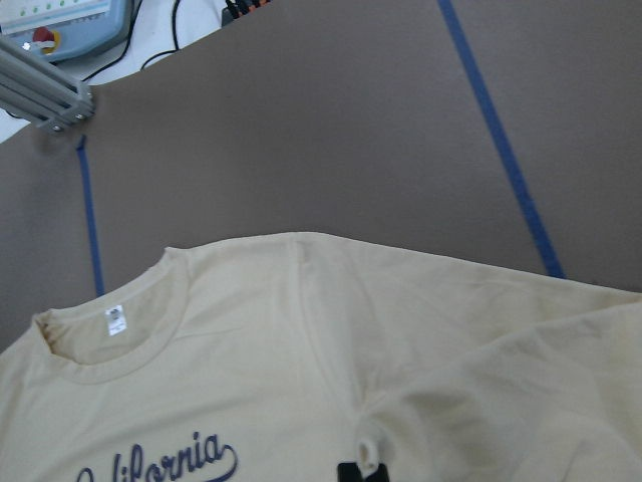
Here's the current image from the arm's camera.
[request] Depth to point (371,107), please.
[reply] 40.6 centimeters
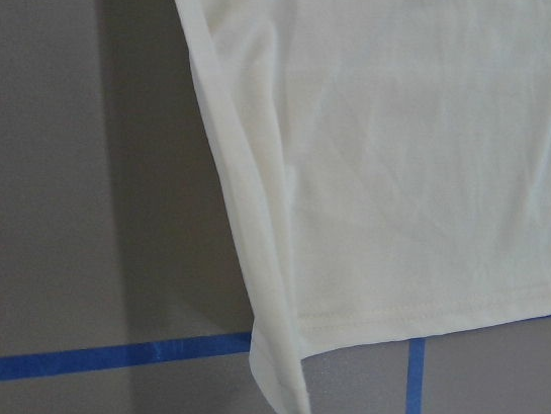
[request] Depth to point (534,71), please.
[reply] 26.7 centimeters
